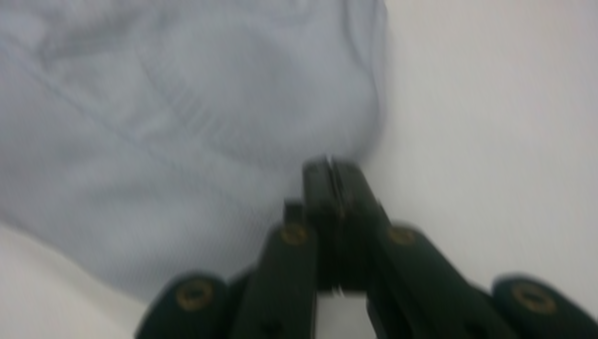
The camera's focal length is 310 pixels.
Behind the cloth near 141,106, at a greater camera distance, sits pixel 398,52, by 0.053 meters.
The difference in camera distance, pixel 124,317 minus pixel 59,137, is -0.035 meters.
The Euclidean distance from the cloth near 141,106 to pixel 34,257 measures 0.091 meters.
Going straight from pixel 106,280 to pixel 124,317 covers 0.018 meters.
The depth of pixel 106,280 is 0.126 meters.
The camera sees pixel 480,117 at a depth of 0.202 meters.
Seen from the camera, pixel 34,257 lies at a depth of 0.146 meters.
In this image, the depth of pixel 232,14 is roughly 0.203 meters.
